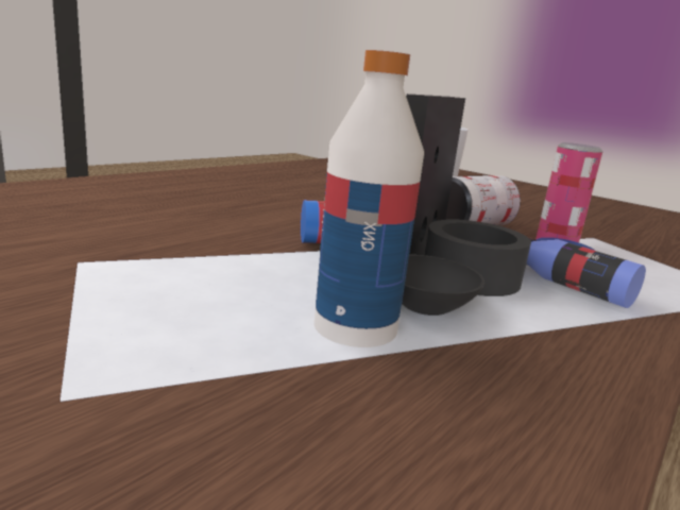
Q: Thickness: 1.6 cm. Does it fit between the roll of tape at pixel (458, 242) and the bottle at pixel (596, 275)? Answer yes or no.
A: No
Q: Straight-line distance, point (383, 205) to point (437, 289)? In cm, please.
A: ~16.4 cm
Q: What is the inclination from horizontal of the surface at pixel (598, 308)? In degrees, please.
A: ~0 deg
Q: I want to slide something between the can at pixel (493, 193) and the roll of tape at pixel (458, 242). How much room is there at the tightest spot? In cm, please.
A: ~9.9 cm
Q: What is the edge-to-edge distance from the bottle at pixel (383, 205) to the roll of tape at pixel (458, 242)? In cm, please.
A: ~10.3 cm
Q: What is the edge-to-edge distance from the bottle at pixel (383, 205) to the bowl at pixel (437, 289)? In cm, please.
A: ~0.4 cm
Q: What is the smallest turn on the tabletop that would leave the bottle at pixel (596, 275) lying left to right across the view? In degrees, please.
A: ~49 deg
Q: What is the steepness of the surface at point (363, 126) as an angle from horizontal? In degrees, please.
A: ~63 deg
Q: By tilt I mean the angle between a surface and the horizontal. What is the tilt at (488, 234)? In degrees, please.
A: ~90 deg
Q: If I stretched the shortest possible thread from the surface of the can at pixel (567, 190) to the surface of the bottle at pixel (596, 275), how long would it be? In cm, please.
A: ~9.8 cm
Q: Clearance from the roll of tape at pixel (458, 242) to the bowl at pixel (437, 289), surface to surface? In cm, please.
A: ~0.8 cm
